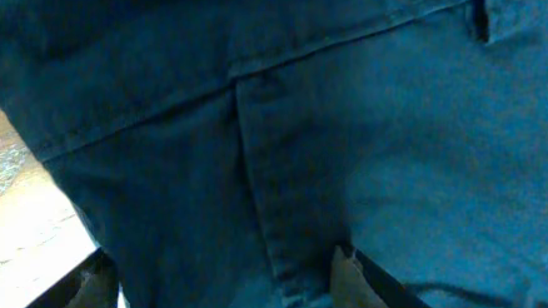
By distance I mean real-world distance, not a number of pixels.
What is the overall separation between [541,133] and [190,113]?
86mm

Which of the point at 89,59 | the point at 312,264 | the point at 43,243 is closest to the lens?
the point at 89,59

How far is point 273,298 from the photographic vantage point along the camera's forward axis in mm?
97

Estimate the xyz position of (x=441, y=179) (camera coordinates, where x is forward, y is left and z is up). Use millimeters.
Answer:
(102, -39, -6)

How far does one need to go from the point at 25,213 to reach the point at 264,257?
7.6 centimetres

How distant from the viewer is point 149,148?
8.0cm

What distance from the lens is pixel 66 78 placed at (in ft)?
0.239

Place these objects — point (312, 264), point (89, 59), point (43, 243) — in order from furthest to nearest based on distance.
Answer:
1. point (43, 243)
2. point (312, 264)
3. point (89, 59)

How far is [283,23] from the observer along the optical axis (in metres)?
0.080

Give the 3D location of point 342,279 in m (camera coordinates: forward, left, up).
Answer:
(0.090, -0.014, -0.027)

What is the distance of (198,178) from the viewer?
85mm

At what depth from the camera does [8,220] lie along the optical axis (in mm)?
115

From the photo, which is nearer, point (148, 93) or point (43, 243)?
point (148, 93)

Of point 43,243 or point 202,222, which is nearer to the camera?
point 202,222

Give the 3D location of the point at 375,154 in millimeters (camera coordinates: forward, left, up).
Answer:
(95, -22, 0)

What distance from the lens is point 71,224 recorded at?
0.394ft

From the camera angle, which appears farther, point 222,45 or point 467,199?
point 467,199

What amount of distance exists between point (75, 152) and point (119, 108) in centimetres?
1.3

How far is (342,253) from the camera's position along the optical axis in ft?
0.303

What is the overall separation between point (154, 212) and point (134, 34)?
0.120 feet

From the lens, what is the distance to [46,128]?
0.074 m

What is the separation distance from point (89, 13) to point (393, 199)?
0.255ft
